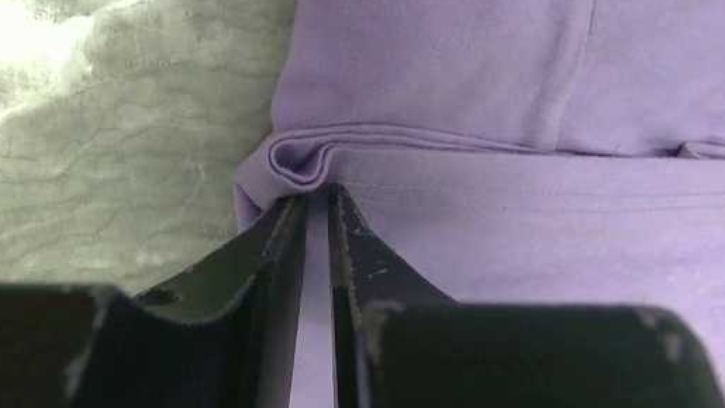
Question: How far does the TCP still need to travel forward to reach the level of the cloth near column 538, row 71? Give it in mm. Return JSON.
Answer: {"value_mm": 29}

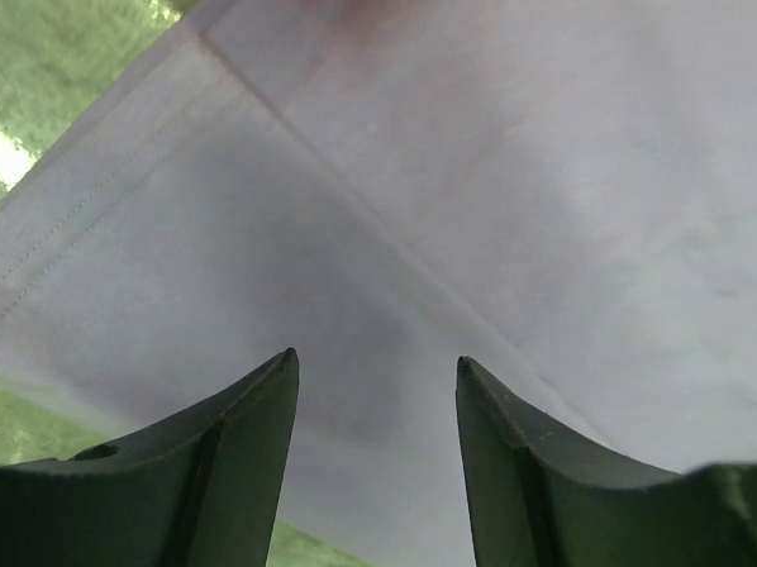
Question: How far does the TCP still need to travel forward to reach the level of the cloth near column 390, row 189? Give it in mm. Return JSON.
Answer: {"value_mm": 70}

